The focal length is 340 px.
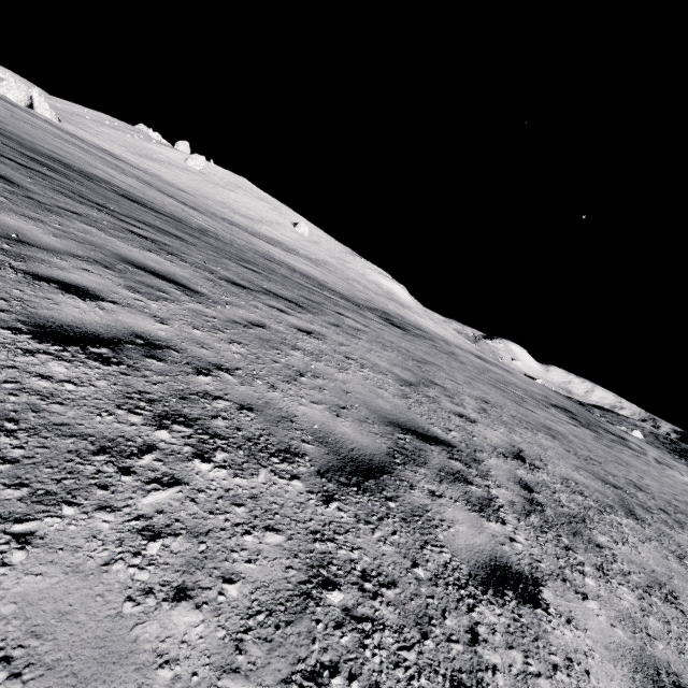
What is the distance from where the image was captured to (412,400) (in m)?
5.43

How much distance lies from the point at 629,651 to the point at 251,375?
328 centimetres

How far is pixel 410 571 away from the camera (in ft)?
6.05

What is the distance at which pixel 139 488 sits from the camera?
4.90ft

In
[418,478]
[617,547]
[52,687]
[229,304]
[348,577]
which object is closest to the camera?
[52,687]

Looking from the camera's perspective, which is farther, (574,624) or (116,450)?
(574,624)

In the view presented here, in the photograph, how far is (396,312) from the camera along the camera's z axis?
44812 mm

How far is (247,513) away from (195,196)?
5810cm

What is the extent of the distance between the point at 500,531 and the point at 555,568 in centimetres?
45

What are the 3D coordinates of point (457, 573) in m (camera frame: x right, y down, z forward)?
(0.67, 1.35, 2.02)

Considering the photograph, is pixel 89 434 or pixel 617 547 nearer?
pixel 89 434

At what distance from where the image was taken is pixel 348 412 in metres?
3.59

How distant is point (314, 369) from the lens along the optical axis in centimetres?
440

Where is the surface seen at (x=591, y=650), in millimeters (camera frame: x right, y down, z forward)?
(1418, 1756, 1969)

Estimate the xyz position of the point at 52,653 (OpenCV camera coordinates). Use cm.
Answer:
(-76, 81, 90)

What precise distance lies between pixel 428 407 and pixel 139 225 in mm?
7928

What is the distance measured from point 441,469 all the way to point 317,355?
246 cm

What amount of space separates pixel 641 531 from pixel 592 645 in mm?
4077

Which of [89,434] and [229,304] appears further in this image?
[229,304]

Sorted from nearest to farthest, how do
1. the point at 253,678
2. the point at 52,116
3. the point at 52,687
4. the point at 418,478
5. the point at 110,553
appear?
the point at 52,687, the point at 253,678, the point at 110,553, the point at 418,478, the point at 52,116

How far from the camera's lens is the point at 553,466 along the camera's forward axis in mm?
6051

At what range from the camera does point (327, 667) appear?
47.2 inches

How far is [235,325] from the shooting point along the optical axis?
4508 mm
